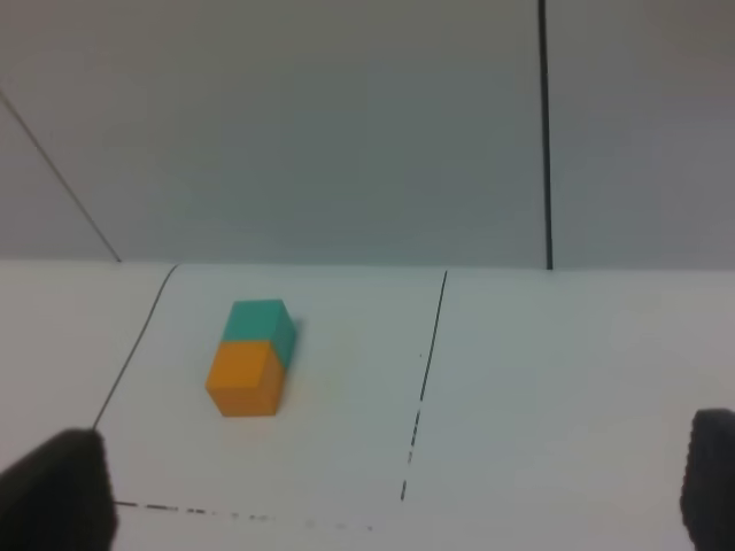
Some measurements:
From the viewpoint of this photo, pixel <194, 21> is 47.9 centimetres away.
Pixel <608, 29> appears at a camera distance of 42.0 centimetres.
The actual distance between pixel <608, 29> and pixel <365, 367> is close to 28.9 centimetres.
